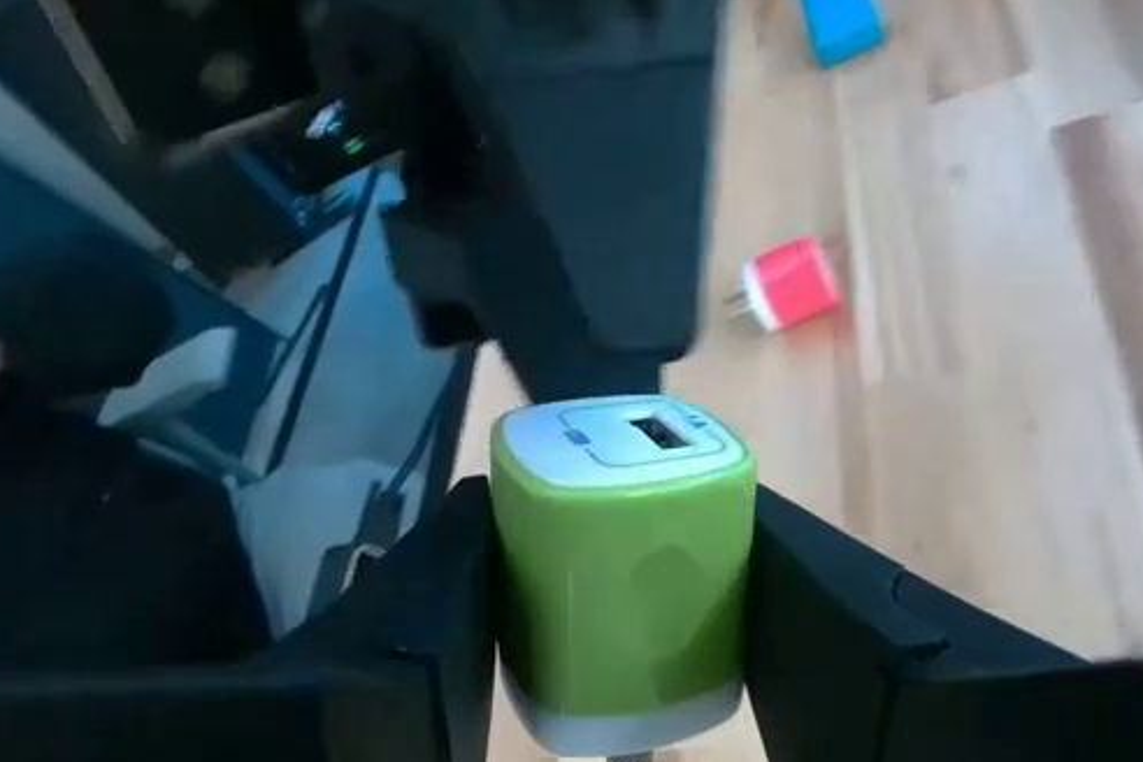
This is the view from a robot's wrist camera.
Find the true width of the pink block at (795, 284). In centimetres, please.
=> About 4.0 cm.
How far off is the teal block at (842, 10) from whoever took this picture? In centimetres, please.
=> About 42.4 cm.
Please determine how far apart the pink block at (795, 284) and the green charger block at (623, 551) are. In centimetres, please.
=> About 28.0 cm.
